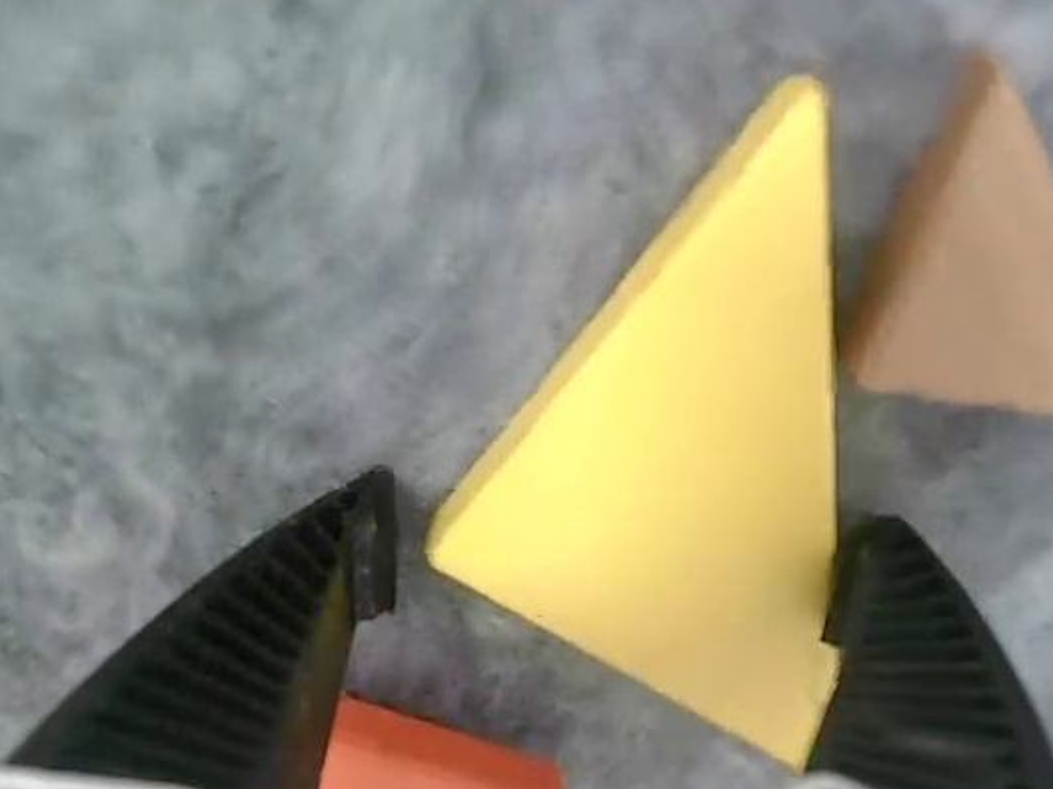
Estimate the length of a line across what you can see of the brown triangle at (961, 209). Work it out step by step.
Physical span ≈ 3.4 cm
Edges: (961, 90), (961, 404)
Span in the image = 404 − 90 = 314 px
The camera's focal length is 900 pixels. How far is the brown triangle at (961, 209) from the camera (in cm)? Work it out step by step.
Distance from the camera = focal length × physical span ÷ span in the image = 900 × 3.4 ÷ 314 = 9.7 cm
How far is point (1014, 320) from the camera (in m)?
0.095
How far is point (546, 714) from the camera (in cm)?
13.2
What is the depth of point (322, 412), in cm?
11.2
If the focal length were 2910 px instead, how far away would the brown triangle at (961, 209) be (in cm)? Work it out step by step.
Distance from the camera = focal length × physical span ÷ span in the image = 2910 × 3.4 ÷ 314 = 31.5 cm
